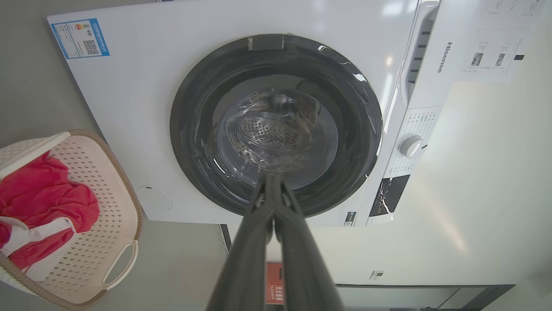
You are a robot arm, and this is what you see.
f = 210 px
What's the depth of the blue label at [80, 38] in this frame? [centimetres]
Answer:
About 44 cm.
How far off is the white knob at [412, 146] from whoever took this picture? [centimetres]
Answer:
It's roughly 56 cm from the lens.
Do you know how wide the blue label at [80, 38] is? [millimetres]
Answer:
Looks like 74 mm.
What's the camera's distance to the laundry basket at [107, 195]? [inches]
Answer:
20 in or so.
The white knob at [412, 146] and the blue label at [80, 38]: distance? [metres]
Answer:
It comes to 0.83 m.
